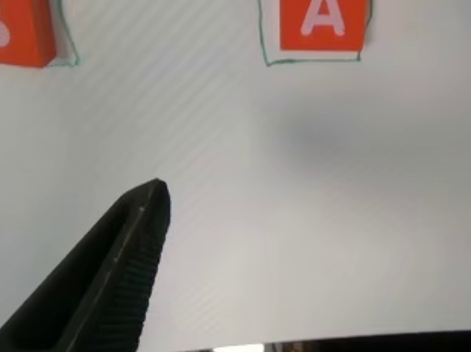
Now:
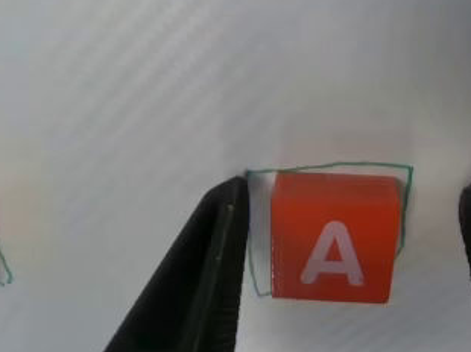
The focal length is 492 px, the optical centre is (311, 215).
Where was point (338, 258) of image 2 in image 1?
[326, 12]
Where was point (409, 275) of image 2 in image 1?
[376, 42]
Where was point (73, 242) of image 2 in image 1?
[127, 23]
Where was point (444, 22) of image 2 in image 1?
out of view
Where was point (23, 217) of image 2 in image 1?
[88, 3]
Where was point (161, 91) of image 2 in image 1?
out of view
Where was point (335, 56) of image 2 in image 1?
out of view
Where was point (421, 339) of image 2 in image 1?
[387, 98]
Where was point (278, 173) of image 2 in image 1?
out of view
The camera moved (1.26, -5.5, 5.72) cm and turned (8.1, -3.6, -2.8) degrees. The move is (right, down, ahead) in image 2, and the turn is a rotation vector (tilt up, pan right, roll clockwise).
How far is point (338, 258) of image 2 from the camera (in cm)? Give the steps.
In image 1: (326, 12)
Lens distortion: small
Corrected for the turn = (326, 12) rotated by (-8.1, 3.6, 2.8) degrees = (364, 90)
Shift in y = 90 - 258 = -168 px
Pixels from centre = 90 - 215 = -125 px
Depth = (focal length * move down - pixels from centre * move ahead) / shift = (492 * (-5.5) - (-125) * 5.72) / (-168) = (-2706 - (-715)) / (-168) = -1991 / (-168) = 11.9 cm
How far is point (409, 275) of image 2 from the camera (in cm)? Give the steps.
In image 1: (376, 42)
Lens distortion: small
Corrected for the turn = (376, 42) rotated by (-8.1, 3.6, 2.8) degrees = (411, 120)
Shift in y = 120 - 275 = -155 px
Pixels from centre = 120 - 215 = -95 px
Depth = (focal length * move down - pixels from centre * move ahead) / shift = (492 * (-5.5) - (-95) * 5.72) / (-155) = (-2706 - (-543.4)) / (-155) = -2162.6 / (-155) = 14.0 cm
